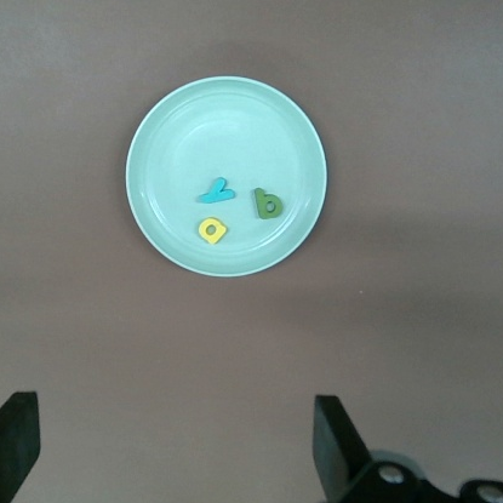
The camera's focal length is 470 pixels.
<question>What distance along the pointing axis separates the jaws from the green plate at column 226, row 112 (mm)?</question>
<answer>Approximately 322 millimeters</answer>
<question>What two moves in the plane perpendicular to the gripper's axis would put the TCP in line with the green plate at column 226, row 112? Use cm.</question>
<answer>Right: 2.8 centimeters, then up: 14.6 centimeters</answer>
